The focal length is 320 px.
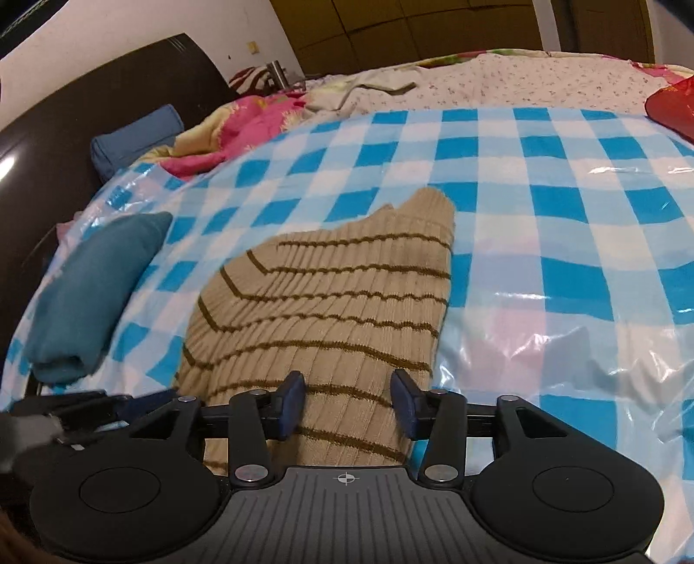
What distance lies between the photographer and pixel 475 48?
4.699 ft

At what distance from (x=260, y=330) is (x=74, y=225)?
29.02 inches

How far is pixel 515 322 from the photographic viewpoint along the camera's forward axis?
0.191m

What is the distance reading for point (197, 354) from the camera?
0.692 feet

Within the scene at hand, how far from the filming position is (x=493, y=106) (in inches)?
15.68

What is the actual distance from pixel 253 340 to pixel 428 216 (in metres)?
0.160

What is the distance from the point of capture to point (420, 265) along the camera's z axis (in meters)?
0.213

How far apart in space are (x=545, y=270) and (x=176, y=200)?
592 millimetres

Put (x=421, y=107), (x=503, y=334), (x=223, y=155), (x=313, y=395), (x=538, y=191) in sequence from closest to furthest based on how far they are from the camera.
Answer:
(x=313, y=395) < (x=503, y=334) < (x=538, y=191) < (x=421, y=107) < (x=223, y=155)

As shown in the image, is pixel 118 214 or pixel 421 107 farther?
pixel 118 214

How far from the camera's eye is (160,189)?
66.7cm

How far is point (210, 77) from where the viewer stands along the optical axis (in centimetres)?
113.5

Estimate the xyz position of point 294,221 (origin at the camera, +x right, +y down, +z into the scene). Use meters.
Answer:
(-0.062, -0.094, 0.374)

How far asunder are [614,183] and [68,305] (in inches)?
27.72

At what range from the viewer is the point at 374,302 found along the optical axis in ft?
0.635

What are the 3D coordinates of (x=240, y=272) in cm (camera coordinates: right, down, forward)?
(-8.7, -2.3, 25.5)

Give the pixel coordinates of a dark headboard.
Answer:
(87, 96)

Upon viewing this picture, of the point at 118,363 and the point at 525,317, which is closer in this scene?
the point at 525,317
